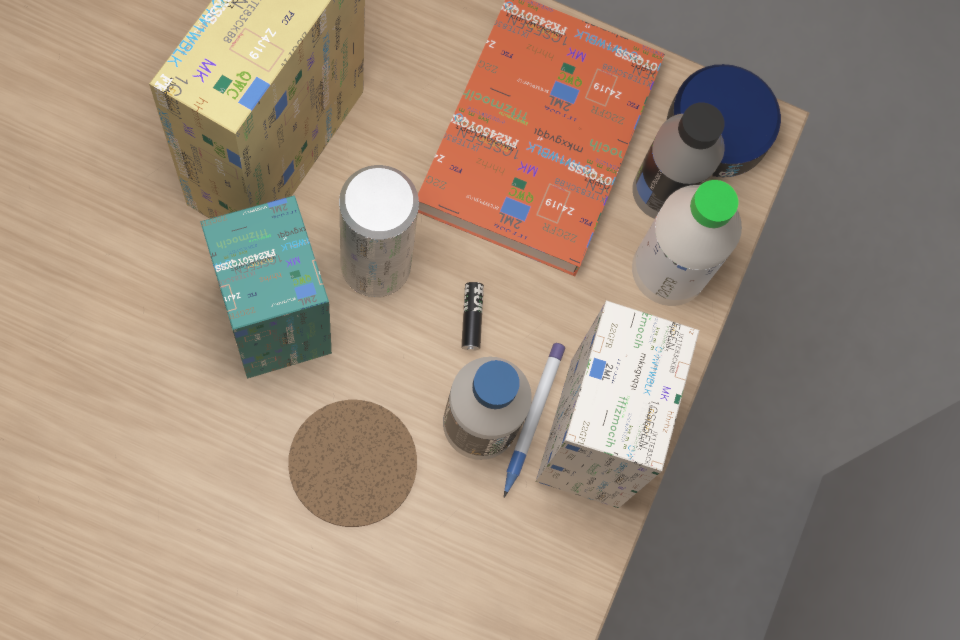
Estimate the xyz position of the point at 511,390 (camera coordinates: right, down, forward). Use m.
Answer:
(0.021, 0.046, 0.886)

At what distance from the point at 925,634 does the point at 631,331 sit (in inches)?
24.55

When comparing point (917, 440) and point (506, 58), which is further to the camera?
point (917, 440)

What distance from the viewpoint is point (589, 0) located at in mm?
2152

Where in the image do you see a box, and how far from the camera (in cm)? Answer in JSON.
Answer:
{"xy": [618, 405], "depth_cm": 86.1}

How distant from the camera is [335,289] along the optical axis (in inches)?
40.21

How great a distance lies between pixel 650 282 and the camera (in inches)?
40.01

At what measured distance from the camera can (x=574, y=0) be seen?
7.051ft

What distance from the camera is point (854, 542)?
166.8 centimetres

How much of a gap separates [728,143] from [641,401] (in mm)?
278

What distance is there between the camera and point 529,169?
103.9cm

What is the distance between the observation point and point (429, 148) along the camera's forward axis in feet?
3.483

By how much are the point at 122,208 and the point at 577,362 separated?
1.193 feet

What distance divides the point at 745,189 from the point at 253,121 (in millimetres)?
418

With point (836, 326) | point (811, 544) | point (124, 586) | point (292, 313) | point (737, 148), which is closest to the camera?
point (292, 313)

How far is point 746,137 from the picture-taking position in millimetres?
1050

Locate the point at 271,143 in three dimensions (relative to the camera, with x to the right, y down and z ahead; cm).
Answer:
(-14.0, -11.9, 91.5)

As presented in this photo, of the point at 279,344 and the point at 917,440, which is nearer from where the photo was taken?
the point at 279,344
